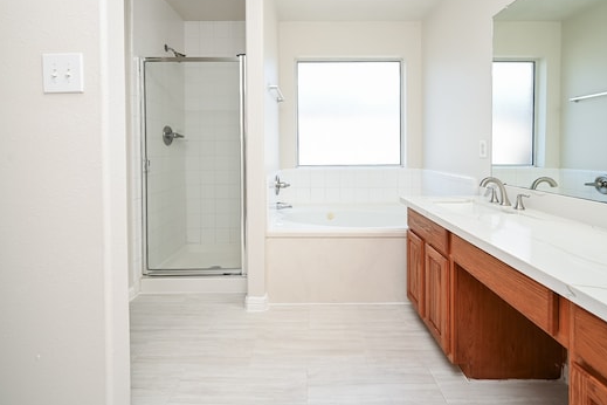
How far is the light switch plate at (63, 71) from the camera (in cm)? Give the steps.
Edges: (42, 73), (83, 73)
Actual size ≈ 13.7 cm
Size in the image = 83 − 42 = 41 px
Focal length ≈ 330 px
Distance from the camera = focal length × actual size / size in the image = 330 × 13.7 / 41 = 110.3 cm
